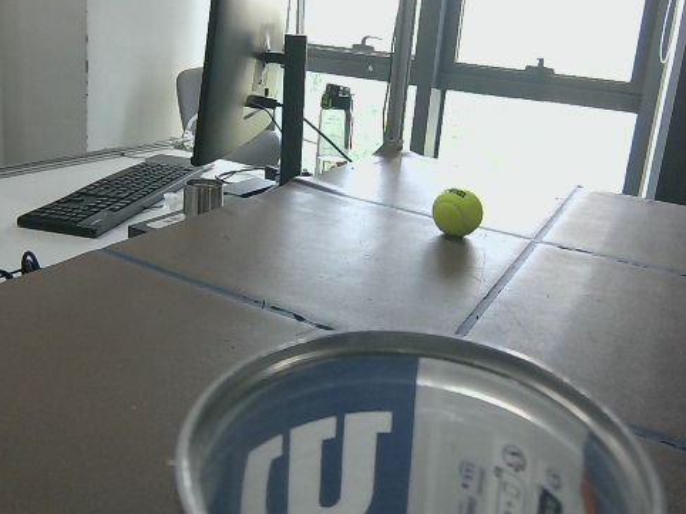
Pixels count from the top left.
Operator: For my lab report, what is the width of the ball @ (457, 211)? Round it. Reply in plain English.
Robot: I'd say 6 centimetres.
